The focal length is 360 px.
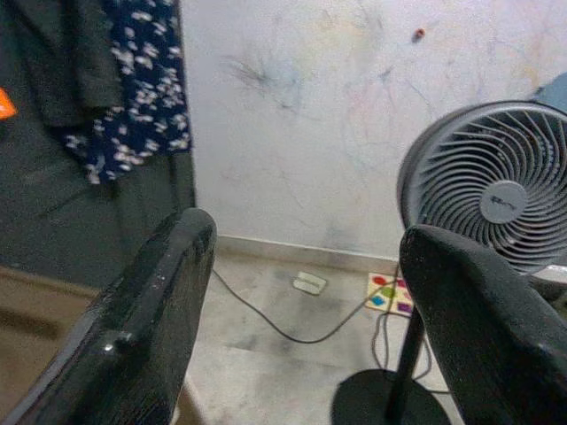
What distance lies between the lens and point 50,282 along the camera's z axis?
254 mm

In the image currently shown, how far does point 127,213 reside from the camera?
982 mm

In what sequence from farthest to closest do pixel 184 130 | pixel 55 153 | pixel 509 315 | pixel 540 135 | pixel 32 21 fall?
1. pixel 184 130
2. pixel 55 153
3. pixel 32 21
4. pixel 540 135
5. pixel 509 315

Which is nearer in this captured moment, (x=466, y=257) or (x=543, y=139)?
(x=466, y=257)

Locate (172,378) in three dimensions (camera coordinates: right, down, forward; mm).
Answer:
(-22, 33, 71)

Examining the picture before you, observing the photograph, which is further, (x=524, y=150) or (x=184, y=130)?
(x=184, y=130)

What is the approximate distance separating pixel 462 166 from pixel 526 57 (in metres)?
0.784

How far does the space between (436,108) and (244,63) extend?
626mm

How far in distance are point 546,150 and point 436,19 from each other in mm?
712

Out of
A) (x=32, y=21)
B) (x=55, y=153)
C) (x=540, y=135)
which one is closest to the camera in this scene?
(x=540, y=135)

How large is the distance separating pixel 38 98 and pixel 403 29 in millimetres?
936

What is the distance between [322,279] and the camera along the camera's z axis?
1.336m

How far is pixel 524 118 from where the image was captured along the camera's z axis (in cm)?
46.2

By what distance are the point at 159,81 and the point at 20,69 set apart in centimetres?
35.0

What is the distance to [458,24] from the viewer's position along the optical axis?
39.52 inches

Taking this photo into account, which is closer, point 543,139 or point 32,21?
point 543,139

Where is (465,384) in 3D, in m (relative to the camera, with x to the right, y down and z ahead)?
(0.035, 0.034, 0.070)

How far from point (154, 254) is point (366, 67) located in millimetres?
1160

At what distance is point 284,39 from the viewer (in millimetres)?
1108

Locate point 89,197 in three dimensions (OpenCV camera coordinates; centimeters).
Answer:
(-45.4, -3.5, 83.6)

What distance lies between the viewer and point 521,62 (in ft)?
3.345

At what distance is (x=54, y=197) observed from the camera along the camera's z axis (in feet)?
2.410

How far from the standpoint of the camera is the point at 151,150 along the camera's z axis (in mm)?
987
